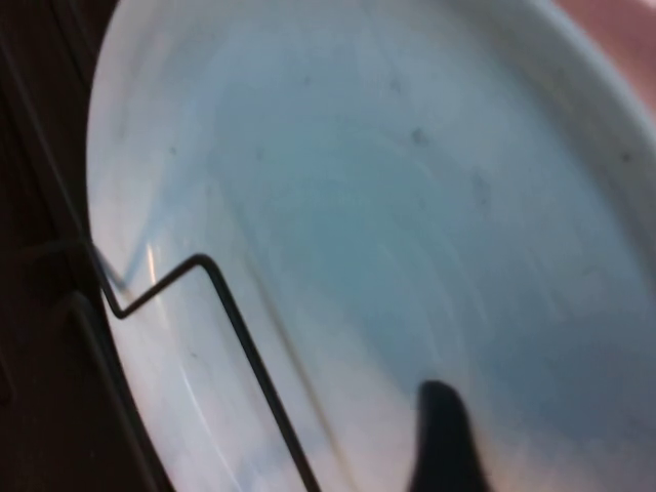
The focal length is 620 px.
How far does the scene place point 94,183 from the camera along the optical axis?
18.4cm

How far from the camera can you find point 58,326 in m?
0.199

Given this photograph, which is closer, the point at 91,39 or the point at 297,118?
the point at 297,118

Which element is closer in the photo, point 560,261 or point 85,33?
point 560,261

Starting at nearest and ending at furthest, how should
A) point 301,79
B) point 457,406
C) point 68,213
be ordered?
1. point 457,406
2. point 301,79
3. point 68,213

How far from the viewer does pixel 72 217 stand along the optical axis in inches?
8.29

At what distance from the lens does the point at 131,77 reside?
15.9 cm

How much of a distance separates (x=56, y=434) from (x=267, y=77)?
0.126 meters

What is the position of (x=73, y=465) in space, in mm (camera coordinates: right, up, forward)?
(-75, -65, 189)

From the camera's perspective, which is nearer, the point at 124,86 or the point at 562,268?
the point at 562,268

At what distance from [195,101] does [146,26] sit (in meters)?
0.020

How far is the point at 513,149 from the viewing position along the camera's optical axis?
10.8 cm

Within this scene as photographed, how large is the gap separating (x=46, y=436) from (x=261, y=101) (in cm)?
12.2

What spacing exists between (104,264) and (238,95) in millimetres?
79

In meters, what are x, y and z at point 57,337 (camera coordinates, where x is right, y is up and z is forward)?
(-0.083, -0.027, 0.198)

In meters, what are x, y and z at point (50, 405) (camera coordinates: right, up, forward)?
(-0.082, -0.047, 0.191)

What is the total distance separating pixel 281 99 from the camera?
0.138 metres

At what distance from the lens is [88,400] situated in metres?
0.197

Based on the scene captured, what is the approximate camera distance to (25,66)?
218 mm

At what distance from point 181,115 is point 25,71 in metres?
0.094

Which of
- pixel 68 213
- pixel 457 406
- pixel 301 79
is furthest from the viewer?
pixel 68 213

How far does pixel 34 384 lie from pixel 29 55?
0.115 metres

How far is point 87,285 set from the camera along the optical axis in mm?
207
